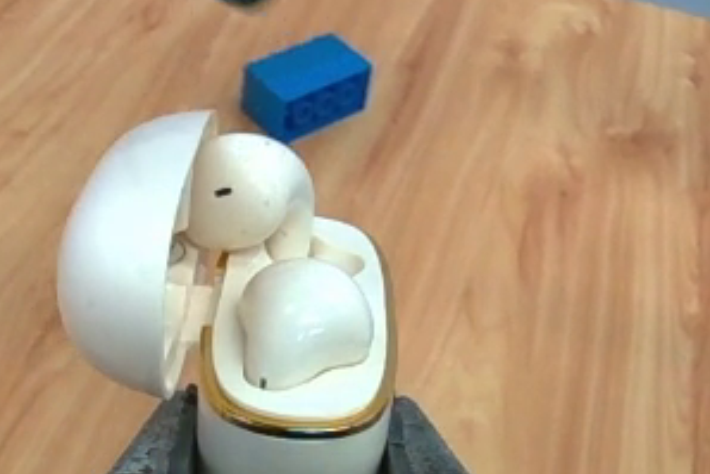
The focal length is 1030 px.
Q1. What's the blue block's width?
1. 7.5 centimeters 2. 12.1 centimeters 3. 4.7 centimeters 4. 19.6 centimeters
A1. 3. 4.7 centimeters

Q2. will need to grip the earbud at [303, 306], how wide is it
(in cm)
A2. 1.5 centimeters.

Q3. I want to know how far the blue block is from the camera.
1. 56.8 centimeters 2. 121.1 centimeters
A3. 1. 56.8 centimeters

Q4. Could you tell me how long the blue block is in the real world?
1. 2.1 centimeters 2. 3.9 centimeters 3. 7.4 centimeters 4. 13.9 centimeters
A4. 3. 7.4 centimeters

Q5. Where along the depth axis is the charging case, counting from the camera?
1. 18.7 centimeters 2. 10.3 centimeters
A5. 2. 10.3 centimeters

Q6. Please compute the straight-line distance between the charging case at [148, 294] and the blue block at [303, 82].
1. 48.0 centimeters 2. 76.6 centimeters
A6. 1. 48.0 centimeters

